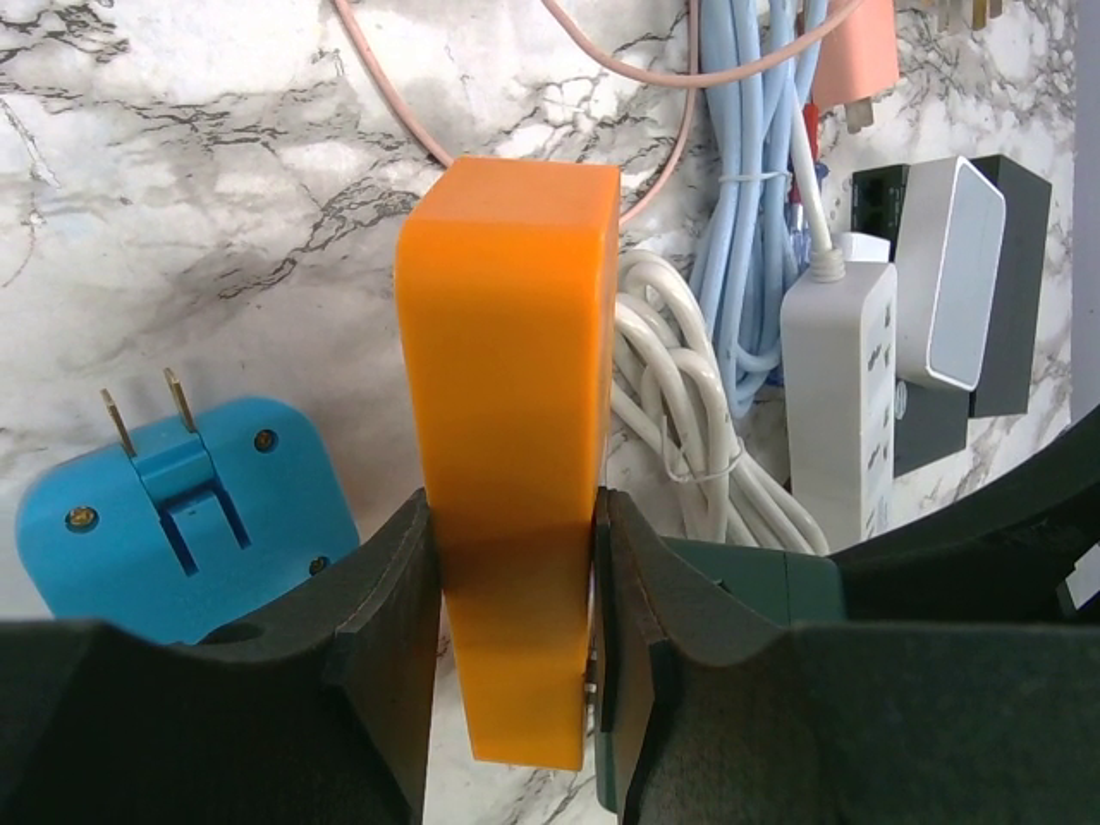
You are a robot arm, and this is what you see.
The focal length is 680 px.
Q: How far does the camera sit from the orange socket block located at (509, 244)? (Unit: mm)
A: 98 millimeters.
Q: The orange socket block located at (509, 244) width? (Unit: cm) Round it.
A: 3 centimeters.
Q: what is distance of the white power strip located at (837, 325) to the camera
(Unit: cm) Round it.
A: 25 centimeters.
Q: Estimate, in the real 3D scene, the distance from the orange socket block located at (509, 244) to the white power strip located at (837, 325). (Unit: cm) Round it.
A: 19 centimeters.
